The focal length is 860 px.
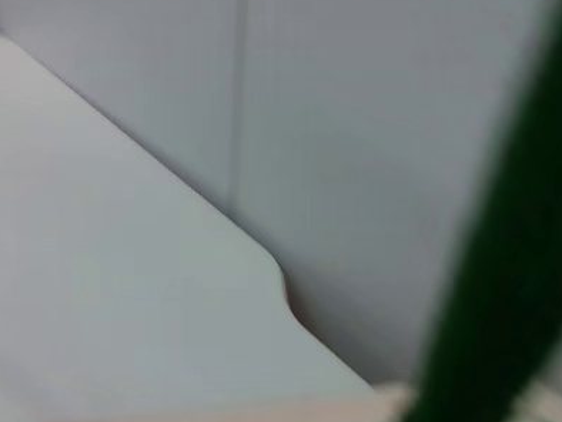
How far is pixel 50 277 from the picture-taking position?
1.529 feet

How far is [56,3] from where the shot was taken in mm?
619

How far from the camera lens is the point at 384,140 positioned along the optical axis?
0.386m

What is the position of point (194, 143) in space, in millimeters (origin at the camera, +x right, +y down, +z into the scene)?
(-53, -41, 526)

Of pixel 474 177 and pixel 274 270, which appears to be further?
pixel 274 270

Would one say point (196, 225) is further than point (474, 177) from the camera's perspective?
Yes

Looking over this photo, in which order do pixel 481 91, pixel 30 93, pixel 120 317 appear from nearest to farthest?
pixel 481 91 < pixel 120 317 < pixel 30 93

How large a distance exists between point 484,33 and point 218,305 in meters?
0.201

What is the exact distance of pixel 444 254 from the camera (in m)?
0.381

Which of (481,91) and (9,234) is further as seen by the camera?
(9,234)

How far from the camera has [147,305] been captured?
44.9cm

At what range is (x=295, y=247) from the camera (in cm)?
47.1

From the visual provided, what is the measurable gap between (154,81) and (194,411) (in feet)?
0.762

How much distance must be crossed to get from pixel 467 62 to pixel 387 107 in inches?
1.97

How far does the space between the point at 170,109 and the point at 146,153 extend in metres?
0.051

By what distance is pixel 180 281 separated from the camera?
46.7 centimetres

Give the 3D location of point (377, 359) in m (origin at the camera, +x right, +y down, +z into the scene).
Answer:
(0.050, 0.077, 0.445)

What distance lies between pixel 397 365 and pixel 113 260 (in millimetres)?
167

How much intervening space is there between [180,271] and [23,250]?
0.302ft

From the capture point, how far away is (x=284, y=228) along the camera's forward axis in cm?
47.4

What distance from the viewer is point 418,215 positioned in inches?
15.15

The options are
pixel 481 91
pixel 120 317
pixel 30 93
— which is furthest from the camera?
pixel 30 93

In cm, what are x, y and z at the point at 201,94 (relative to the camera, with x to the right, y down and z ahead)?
(-4.6, -6.7, 50.0)
